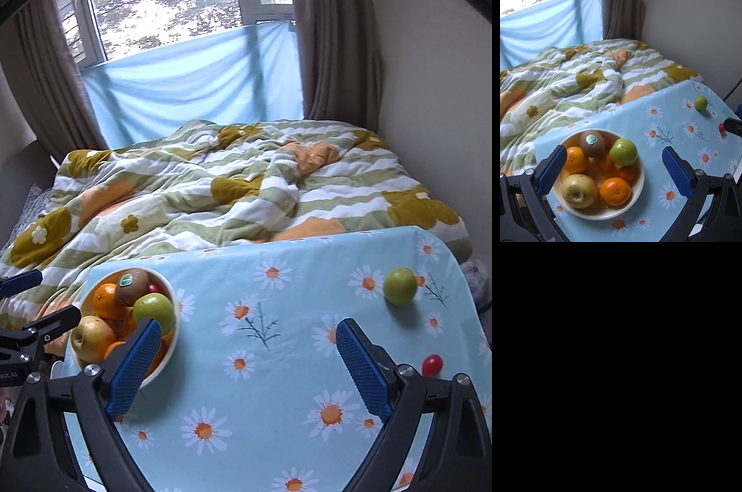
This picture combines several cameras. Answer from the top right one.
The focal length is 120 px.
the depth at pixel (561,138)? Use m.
0.291 m, roughly.
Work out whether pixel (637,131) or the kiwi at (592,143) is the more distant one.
Pixel (637,131) is deeper.
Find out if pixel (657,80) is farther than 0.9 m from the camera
Nope
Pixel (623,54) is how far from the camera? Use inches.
Close to 32.7 in.
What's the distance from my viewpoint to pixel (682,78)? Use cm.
Roughly 62.8 cm from the viewpoint.
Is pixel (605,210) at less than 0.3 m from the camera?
Yep
